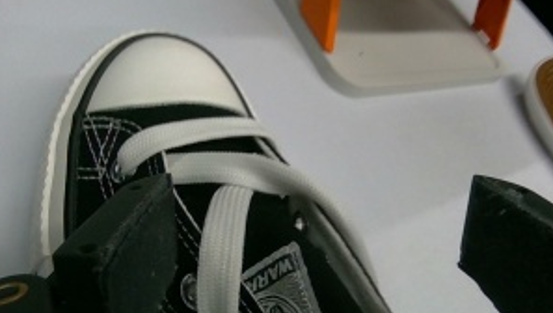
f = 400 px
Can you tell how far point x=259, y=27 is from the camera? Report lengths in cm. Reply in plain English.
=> 27.7 centimeters or so.
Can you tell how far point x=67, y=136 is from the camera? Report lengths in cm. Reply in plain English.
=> 13.8 centimeters or so.
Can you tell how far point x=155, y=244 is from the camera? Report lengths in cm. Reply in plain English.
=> 8.2 centimeters or so.
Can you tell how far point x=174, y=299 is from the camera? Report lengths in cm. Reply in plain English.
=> 9.6 centimeters or so.
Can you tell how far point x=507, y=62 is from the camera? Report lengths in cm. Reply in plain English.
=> 44.6 centimeters or so.
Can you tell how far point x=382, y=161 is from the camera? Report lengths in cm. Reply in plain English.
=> 25.4 centimeters or so.
